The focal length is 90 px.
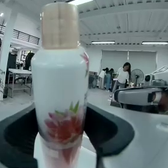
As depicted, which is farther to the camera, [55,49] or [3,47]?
[3,47]

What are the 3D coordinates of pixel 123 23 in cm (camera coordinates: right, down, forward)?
(155.3, -203.1, 281.6)

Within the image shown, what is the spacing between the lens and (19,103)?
1.98m

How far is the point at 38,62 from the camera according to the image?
0.05m

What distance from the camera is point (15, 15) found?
1.67m

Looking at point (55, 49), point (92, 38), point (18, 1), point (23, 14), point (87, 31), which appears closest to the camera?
point (55, 49)

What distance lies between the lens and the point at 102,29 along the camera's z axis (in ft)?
11.80

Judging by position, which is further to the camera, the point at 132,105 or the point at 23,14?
the point at 23,14

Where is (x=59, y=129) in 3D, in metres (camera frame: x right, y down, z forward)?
(-0.017, 0.036, 0.070)

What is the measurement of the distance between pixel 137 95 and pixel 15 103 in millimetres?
2505

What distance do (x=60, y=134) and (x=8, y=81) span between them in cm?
304.1

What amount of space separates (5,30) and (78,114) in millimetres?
3011

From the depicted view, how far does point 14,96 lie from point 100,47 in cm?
556.3

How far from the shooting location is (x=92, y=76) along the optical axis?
5965 millimetres

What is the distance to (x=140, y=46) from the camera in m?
4.84

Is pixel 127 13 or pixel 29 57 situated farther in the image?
pixel 29 57

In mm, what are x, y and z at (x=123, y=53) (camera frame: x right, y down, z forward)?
(2449, -1739, 5407)

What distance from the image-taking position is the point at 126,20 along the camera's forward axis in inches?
102.06

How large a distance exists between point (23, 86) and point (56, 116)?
3.08 m

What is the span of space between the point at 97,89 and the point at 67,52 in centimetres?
587.6

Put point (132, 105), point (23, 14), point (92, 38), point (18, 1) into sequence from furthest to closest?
point (92, 38)
point (23, 14)
point (18, 1)
point (132, 105)

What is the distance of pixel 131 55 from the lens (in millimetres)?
5241

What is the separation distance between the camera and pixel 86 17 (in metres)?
2.31
